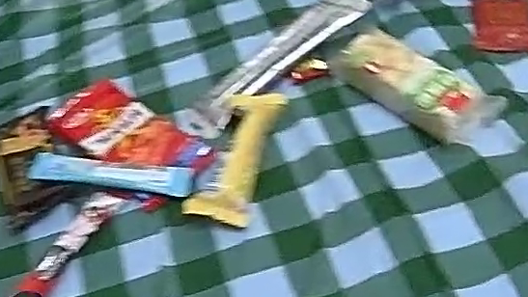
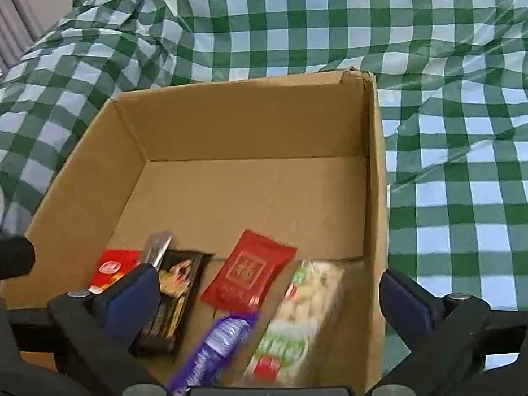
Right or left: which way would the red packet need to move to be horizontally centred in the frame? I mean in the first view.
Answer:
Left
